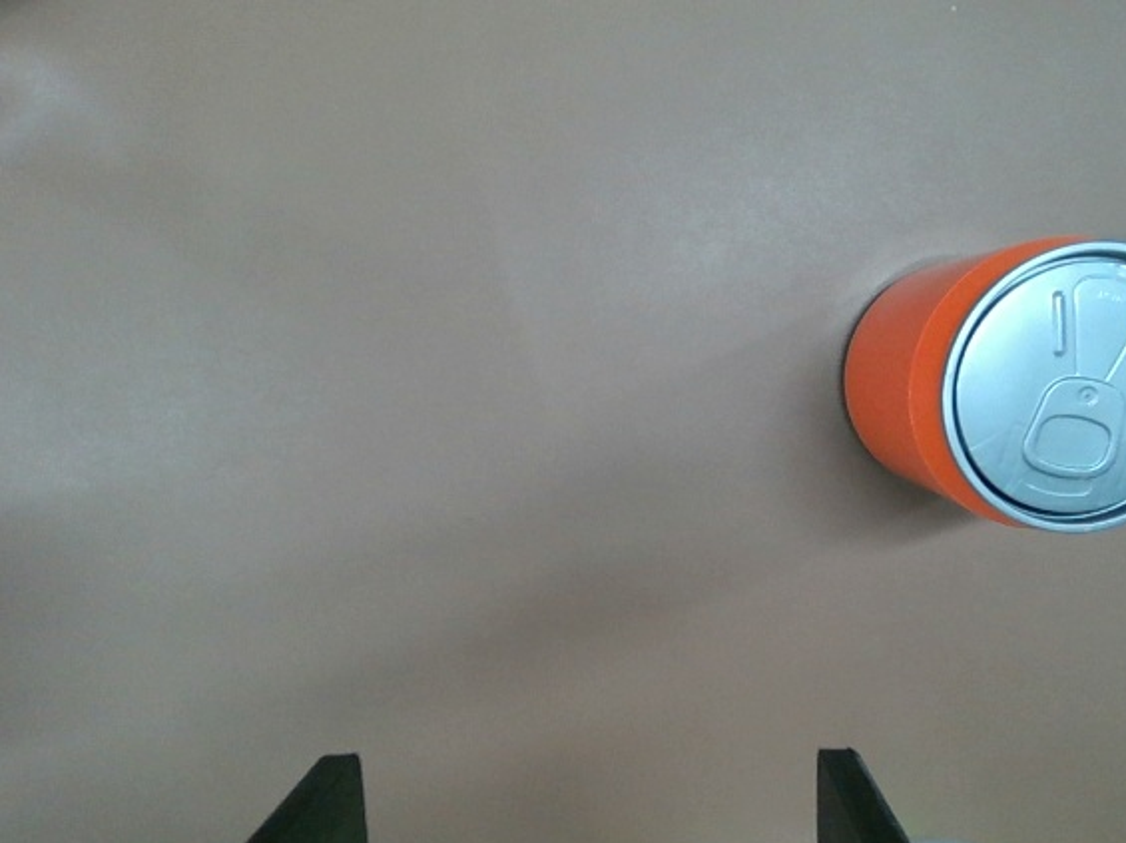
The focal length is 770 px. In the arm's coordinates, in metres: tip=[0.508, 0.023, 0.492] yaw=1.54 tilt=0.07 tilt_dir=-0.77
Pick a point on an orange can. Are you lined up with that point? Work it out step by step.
Orange can: at (1043, 379)
Spot straight below the gripper: (652, 452)
Offset right in the picture ≈ 0.226 m
Offset up in the picture ≈ 0.068 m
Picture right, in the arm's axes = (cos(yaw), sin(yaw)) = (cos(1.54), sin(1.54)) = (0.031, 1.000)
Picture up, in the arm's axes = (-sin(yaw), cos(yaw)) = (-1.000, 0.031)
Move = offset right · picture right + offset up · picture up = 0.226 · (0.031, 1.000) + 0.068 · (-1.000, 0.031) = (-0.061, 0.228) m
Target = tip + move = (0.508, 0.023) + (-0.061, 0.228) = (0.447, 0.251) m
Distance to move = √((-0.061)² + 0.228²) = 0.236 m
Lined up (within 0.02 m)? 0.236 ≥ 0.02, so no
